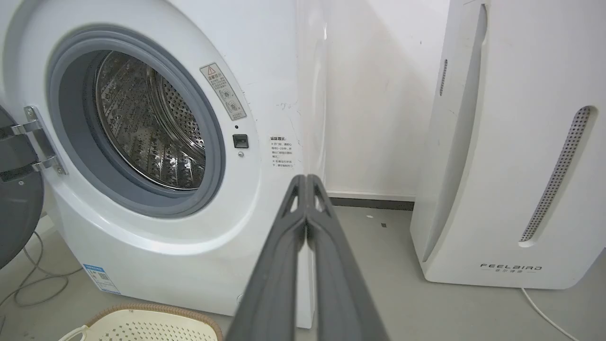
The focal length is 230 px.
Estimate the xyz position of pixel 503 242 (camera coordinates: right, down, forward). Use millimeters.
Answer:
(468, 172, 523)

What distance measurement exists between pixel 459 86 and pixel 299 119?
0.356m

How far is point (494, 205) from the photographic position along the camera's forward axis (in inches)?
18.85

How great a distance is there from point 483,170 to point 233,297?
592 mm

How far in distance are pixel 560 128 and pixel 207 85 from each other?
0.596 m

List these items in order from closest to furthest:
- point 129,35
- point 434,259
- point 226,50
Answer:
1. point 226,50
2. point 129,35
3. point 434,259

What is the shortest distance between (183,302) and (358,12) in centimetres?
91.4

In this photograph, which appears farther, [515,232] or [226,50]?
[515,232]

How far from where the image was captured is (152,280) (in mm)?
556

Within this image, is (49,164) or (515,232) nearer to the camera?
(49,164)

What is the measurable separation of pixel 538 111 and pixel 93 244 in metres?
0.951

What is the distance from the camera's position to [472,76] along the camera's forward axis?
1.369 feet

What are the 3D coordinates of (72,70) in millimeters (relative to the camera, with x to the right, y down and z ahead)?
(-386, -165, 373)

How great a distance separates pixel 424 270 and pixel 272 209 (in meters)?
0.518

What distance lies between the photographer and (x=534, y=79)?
1.214 ft

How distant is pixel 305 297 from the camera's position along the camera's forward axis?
1.547ft

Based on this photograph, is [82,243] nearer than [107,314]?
No

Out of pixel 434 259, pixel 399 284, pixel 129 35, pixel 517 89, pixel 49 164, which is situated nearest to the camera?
pixel 129 35

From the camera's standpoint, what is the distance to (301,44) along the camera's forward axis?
0.279m

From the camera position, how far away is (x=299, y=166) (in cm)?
33.9

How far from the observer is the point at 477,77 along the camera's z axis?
41.5 centimetres

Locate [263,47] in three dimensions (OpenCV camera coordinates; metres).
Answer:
(-0.045, -0.144, 0.274)

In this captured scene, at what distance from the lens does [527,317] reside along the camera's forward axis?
1.769 ft
